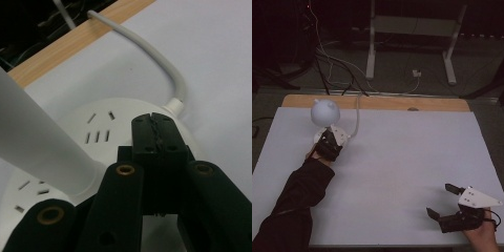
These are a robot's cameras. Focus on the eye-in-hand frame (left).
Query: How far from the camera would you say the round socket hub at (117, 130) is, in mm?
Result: 132 millimeters
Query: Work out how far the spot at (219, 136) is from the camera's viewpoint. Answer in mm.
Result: 141 millimeters
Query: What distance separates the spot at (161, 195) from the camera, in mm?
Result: 81 millimeters
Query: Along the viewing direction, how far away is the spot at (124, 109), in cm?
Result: 14.0 centimeters
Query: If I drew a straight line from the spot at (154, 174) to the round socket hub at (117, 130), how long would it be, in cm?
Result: 5.6 centimeters
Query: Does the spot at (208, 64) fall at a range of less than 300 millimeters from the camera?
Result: Yes
